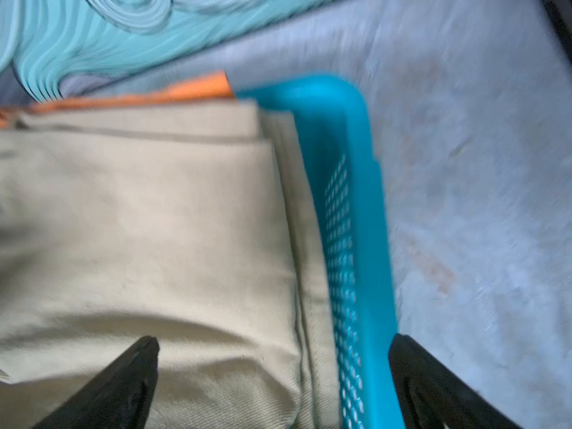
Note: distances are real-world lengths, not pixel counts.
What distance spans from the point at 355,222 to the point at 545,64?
253 mm

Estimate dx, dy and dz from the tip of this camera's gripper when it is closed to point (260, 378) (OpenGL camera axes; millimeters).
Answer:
(-9, -43, -50)

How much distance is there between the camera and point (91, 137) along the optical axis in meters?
0.149

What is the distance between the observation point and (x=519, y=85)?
0.771ft

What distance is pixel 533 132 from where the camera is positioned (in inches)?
8.89

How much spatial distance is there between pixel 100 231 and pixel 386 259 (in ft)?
0.594

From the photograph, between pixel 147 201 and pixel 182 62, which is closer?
pixel 147 201

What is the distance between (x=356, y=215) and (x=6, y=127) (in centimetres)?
24.0

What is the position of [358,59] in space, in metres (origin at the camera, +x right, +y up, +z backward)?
(0.078, 0.159, -0.270)

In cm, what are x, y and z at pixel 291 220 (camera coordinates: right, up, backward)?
(0.3, -0.3, -15.7)

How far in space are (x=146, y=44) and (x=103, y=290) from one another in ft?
1.156

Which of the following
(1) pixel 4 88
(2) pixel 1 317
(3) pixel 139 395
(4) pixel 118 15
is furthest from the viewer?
(1) pixel 4 88

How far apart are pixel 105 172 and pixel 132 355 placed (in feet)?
0.394

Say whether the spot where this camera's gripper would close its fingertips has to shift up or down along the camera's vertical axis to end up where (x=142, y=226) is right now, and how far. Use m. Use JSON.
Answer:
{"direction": "up", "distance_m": 0.043}

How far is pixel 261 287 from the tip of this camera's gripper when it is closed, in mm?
53

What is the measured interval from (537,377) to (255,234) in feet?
0.770

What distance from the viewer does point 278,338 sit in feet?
0.475

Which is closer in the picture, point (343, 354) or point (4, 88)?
point (343, 354)

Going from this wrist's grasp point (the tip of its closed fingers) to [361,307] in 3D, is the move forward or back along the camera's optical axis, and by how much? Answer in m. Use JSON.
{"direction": "forward", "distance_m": 0.035}

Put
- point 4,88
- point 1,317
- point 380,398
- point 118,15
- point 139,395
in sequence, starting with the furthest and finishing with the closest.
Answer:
point 4,88 → point 118,15 → point 1,317 → point 380,398 → point 139,395

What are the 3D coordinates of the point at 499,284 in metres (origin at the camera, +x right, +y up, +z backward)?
(0.172, -0.053, -0.209)

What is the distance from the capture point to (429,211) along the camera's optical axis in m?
0.228

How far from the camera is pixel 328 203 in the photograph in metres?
0.203

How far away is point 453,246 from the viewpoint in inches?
8.65

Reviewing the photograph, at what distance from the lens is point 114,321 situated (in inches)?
5.99

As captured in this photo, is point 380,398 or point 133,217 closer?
point 380,398

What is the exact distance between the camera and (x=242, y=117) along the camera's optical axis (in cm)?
14.7
